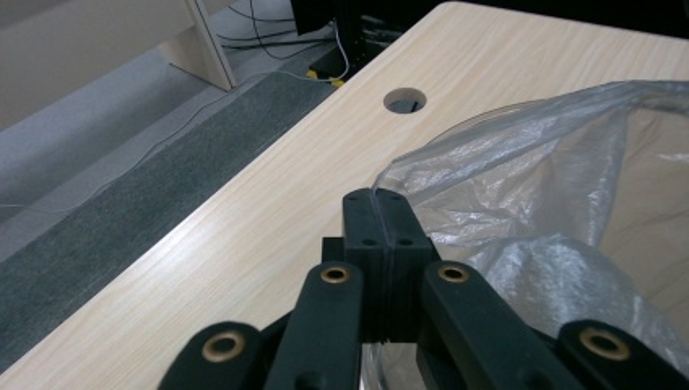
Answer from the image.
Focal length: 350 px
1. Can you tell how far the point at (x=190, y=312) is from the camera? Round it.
Looks like 28 cm.
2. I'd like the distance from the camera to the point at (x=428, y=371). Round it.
Estimated at 7 cm.
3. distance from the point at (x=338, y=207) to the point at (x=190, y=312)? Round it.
roughly 15 cm
